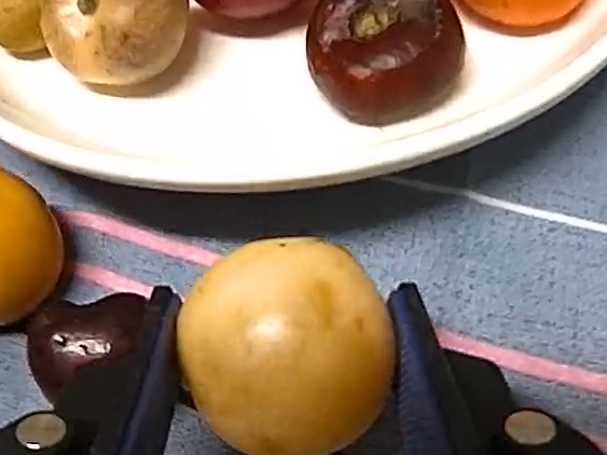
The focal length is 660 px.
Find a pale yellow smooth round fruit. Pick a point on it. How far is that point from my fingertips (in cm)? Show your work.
Where the fingertips would meet: pixel (295, 319), depth ≈ 12.9 cm
Pale yellow smooth round fruit: pixel (288, 350), depth ≈ 9.5 cm
Forward = object depth − fingertip depth = 9.5 − 12.9 = -3.4 cm
Right of the fingertips ≈ -0.1 cm
Down from the fingertips ≈ -0.5 cm
Straight-line distance = √(forward² + right² + down²) = √((-3.4)² + (-0.1)² + (-0.5)²) = 3.4 cm
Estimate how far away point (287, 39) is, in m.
0.196
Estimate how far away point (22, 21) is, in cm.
19.0
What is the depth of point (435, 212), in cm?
15.8
